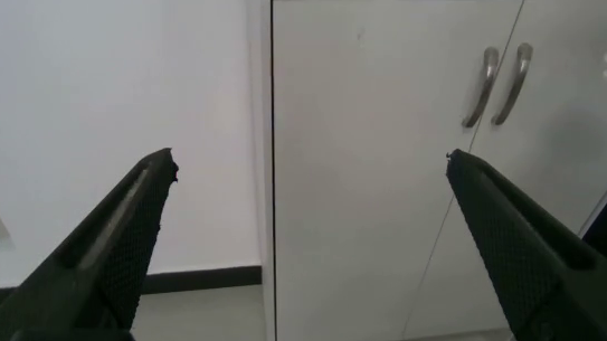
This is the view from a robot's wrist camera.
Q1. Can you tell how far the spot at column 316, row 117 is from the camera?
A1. 30.8 centimeters

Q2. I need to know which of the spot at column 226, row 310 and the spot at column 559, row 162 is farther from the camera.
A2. the spot at column 226, row 310

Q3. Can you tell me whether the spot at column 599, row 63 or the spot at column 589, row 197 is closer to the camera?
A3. the spot at column 599, row 63

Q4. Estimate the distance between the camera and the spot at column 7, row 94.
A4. 46.1 centimeters

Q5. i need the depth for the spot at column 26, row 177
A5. 52.4 centimeters

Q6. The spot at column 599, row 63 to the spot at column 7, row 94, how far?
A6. 66.9 centimeters

